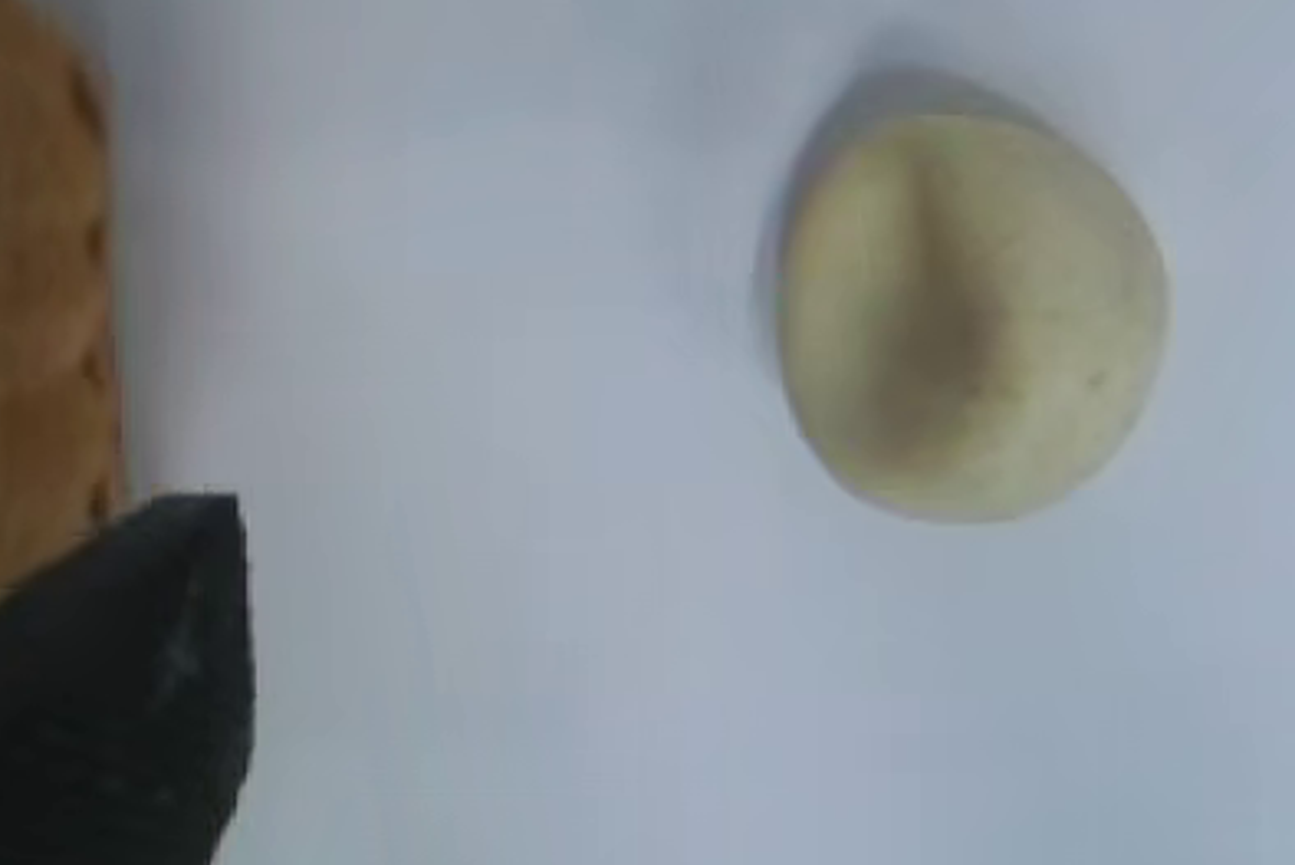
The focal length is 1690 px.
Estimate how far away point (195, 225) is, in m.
0.29
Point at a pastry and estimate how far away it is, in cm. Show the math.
Position in the image: (971, 310)
Endpoints: (864, 499), (1051, 125)
Size in the image = √((1051 - 864)² + (499 - 125)²) = 418 px
Real size ≈ 6.9 cm
Distance from the camera = focal length × real size / size in the image = 1690 × 6.9 / 418 = 27.9 cm
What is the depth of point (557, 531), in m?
0.29
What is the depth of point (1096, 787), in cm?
28.3
